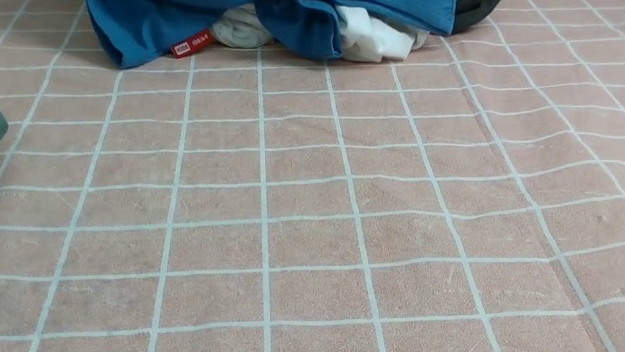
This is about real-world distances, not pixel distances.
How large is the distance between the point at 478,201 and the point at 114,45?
0.287 m

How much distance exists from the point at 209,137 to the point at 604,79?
28.9 cm

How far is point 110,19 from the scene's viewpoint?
0.593 metres

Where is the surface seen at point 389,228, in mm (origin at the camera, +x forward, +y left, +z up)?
(423, -40, -27)

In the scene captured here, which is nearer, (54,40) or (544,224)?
(544,224)

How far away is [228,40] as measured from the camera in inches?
24.25

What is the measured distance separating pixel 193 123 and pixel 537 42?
0.957 ft

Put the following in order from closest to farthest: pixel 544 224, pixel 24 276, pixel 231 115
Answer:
pixel 24 276 → pixel 544 224 → pixel 231 115

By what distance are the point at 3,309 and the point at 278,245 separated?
0.129 metres

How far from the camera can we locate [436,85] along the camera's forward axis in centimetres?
57.6

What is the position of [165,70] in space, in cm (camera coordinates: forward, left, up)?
(58.9, 10.4, 7.5)

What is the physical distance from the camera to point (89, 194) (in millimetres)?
446

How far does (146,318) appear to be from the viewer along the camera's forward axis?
36.1cm

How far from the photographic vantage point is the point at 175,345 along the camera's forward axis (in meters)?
0.346

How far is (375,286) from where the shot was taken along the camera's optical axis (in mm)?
383

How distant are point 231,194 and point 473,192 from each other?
0.134 metres

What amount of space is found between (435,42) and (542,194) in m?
0.223

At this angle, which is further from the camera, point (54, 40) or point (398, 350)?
point (54, 40)

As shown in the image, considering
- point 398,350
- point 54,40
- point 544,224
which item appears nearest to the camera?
point 398,350

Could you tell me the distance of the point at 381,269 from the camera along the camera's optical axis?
0.394 metres

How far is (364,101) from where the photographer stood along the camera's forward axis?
0.551m

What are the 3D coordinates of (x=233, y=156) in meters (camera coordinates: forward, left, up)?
(0.484, 0.046, 0.011)

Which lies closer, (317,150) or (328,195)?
(328,195)
